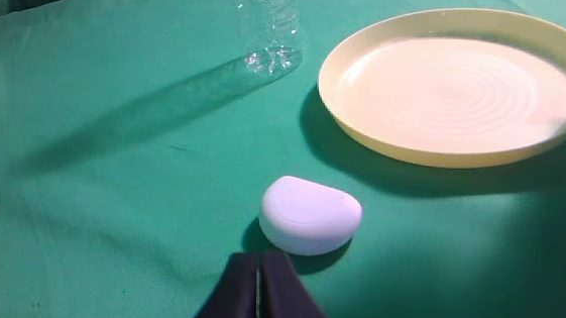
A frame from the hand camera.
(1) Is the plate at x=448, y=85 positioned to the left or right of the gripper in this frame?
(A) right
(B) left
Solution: (A)
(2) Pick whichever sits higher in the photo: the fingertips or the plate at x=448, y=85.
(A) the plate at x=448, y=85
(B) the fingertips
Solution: (A)
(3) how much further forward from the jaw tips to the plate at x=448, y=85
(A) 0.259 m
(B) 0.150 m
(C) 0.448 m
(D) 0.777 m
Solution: (A)
